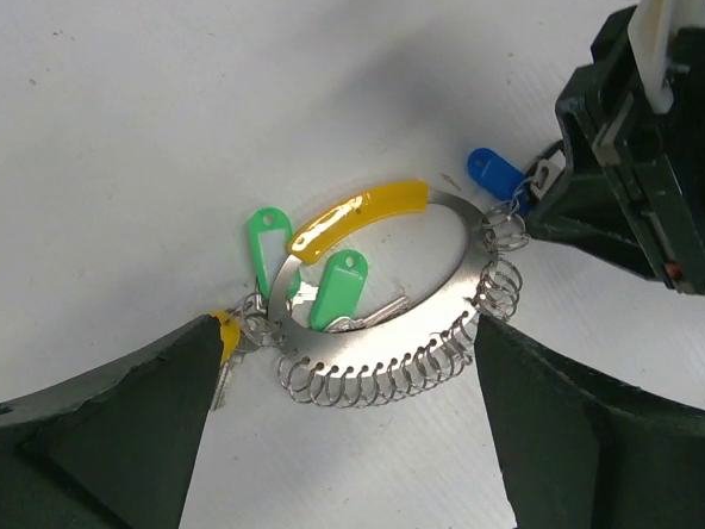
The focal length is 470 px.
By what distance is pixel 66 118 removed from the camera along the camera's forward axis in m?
0.230

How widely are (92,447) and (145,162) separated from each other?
0.627 ft

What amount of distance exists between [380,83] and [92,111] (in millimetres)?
151

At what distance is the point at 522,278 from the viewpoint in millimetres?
269

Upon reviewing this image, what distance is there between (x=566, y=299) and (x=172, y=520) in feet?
0.783

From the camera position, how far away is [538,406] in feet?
0.323

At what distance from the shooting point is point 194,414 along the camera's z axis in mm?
123

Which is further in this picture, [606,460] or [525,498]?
[525,498]

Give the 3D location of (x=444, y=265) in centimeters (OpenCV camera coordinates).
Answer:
(5.1, 0.0, 26.1)

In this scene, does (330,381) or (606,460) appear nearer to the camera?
(606,460)

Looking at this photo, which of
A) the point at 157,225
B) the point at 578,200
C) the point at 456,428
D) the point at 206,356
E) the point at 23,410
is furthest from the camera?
the point at 456,428

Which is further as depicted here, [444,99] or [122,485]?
[444,99]

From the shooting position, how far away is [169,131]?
0.782 ft

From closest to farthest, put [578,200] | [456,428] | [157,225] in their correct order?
[578,200] < [157,225] < [456,428]

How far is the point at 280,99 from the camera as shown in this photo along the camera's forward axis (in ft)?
0.817

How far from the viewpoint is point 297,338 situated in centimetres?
24.1

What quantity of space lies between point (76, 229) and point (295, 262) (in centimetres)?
10.9

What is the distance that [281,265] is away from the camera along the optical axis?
242 mm

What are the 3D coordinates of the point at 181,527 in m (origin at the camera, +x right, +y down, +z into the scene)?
(-0.086, 0.132, 0.231)

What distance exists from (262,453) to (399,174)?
0.165m

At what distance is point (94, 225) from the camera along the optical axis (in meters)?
0.230

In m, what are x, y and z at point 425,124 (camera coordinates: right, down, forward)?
(0.041, -0.079, 0.263)

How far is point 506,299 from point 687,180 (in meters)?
0.128
